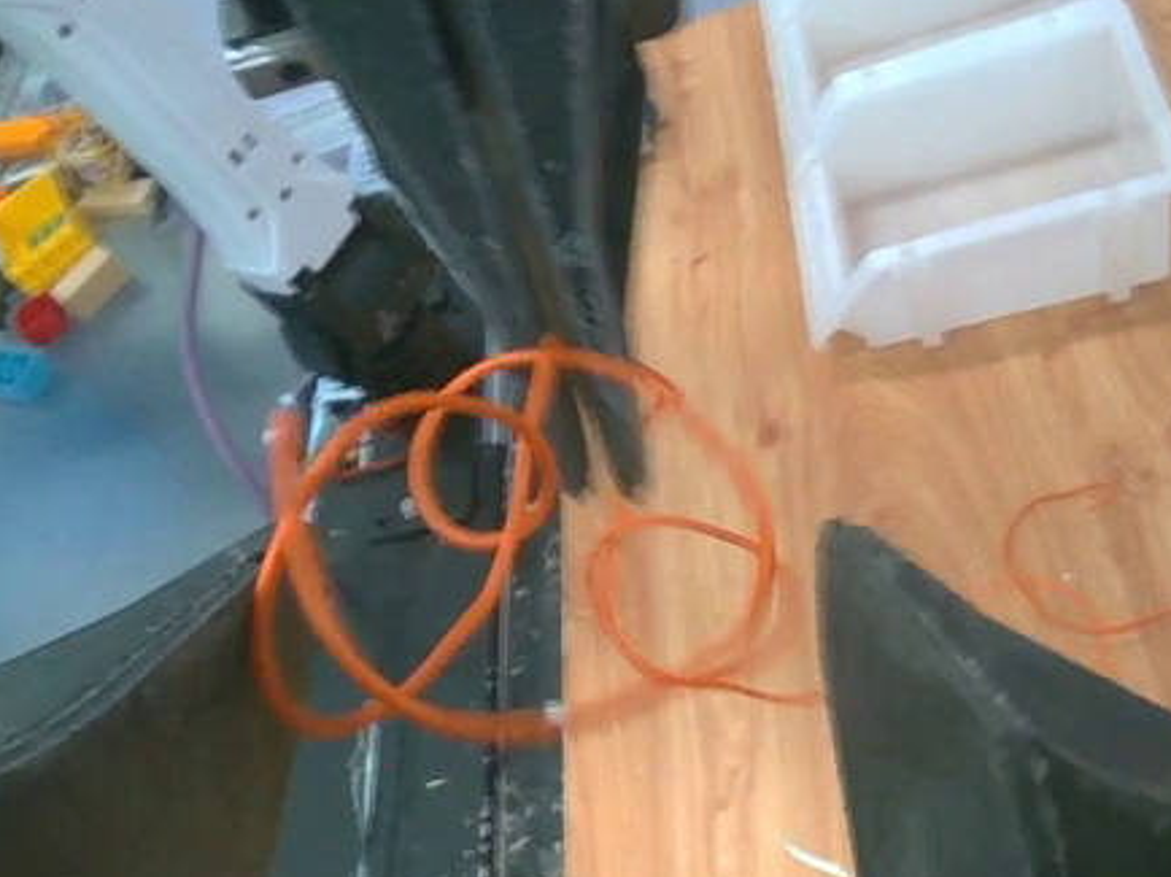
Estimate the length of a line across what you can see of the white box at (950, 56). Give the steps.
True span ~ 18.7 cm
Opposite edges: (778, 96), (1130, 15)
Span in pixels = sqrt((1130 - 778)**2 + (96 - 15)**2) = 361 px
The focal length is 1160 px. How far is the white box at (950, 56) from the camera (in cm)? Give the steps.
Depth = focal length * true span / span in pixels = 1160 * 18.7 / 361 = 60.1 cm
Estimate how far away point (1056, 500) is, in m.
0.517
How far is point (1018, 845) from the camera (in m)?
0.074
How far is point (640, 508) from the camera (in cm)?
60.0
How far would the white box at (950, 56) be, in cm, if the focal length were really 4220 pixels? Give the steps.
Depth = focal length * true span / span in pixels = 4220 * 18.7 / 361 = 218.6 cm
